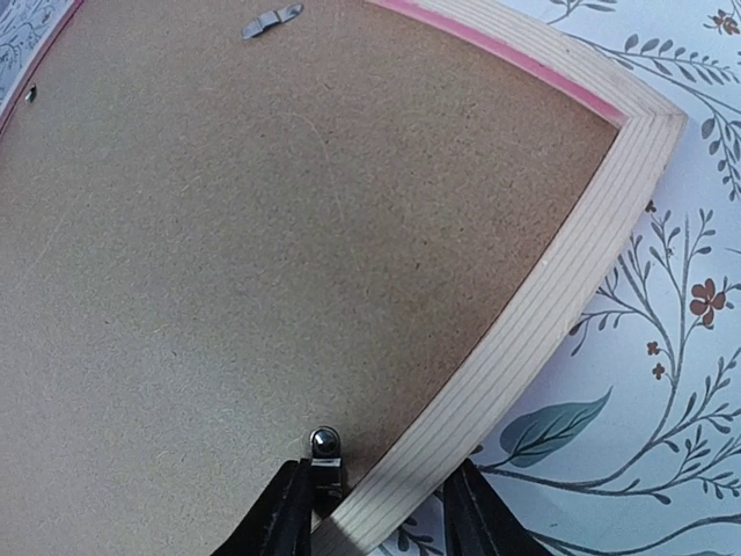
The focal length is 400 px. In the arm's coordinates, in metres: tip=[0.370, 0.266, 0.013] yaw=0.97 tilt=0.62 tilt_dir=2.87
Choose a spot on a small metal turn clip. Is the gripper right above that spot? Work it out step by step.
Small metal turn clip: at (269, 20)
Spot straight below the gripper: (377, 477)
Offset right in the image ≈ -0.037 m
Offset up in the image ≈ 0.153 m
Image right, in the arm's axes = (cos(yaw), sin(yaw)) = (cos(0.97), sin(0.97)) = (0.565, 0.825)
Image up, in the arm's axes = (-sin(yaw), cos(yaw)) = (-0.825, 0.565)
Move = offset right * image right + offset up * image up = -0.037 * (0.565, 0.825) + 0.153 * (-0.825, 0.565) = (-0.147, 0.056) m
Target = tip + move = (0.370, 0.266) + (-0.147, 0.056) = (0.223, 0.322) m
Length of the move = sqrt((-0.147)^2 + 0.056^2) = 0.157 m
Lined up (within 0.02 m)? 0.157 >= 0.02, so no
